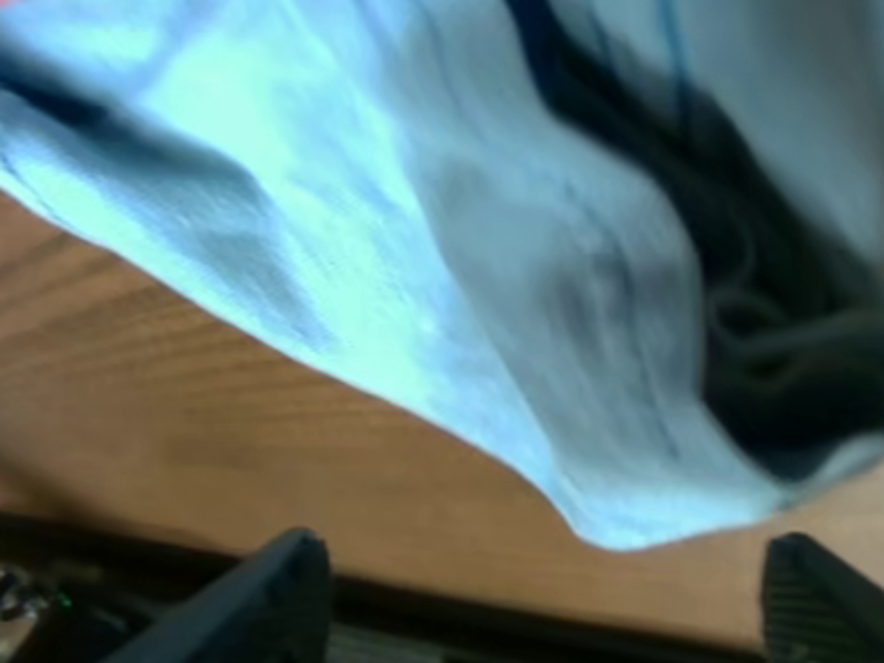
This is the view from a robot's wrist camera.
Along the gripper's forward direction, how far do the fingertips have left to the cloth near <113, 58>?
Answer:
5.3 centimeters more.
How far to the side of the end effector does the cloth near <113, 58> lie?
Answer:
7.0 centimeters left to line up with the cloth near <113, 58>.
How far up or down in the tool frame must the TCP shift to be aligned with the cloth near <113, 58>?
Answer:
In the end effector's frame, the vertical correction needed to align with the cloth near <113, 58> is 5.6 centimeters up.
